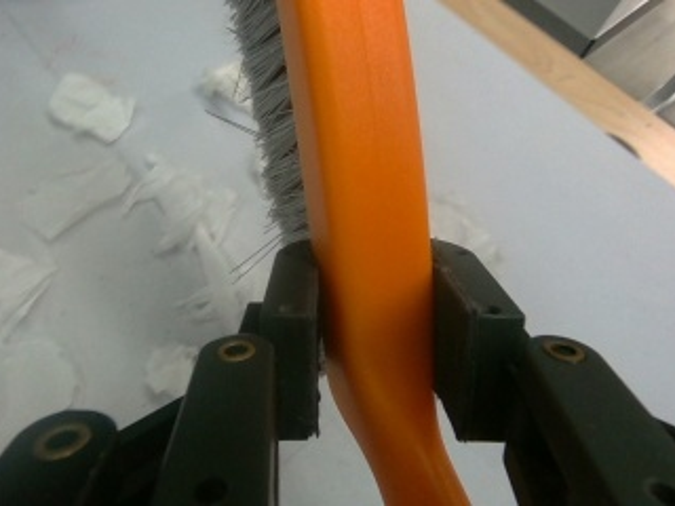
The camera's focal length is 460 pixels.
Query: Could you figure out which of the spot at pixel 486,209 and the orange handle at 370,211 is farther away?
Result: The more distant is the spot at pixel 486,209.
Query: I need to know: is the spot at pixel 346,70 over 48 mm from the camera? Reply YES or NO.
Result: YES
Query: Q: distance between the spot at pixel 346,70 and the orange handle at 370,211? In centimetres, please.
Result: I'd say 2.5 cm.
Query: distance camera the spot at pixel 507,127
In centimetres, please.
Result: 32.9 cm or so.
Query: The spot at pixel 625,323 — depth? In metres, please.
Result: The camera is 0.263 m from the spot at pixel 625,323.
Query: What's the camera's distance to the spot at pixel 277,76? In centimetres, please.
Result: Approximately 11.2 cm.
